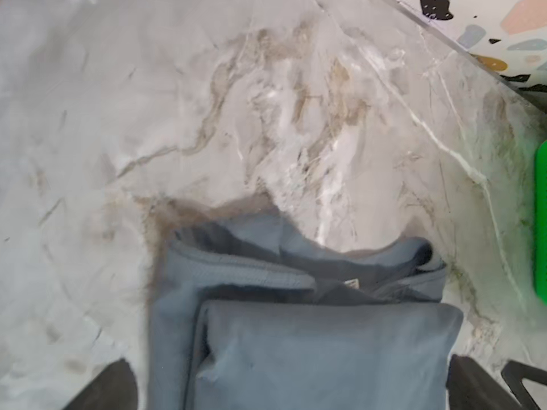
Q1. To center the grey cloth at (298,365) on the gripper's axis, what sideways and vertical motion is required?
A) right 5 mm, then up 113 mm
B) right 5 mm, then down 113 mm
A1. B) right 5 mm, then down 113 mm

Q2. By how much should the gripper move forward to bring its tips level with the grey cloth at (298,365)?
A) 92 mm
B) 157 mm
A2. A) 92 mm

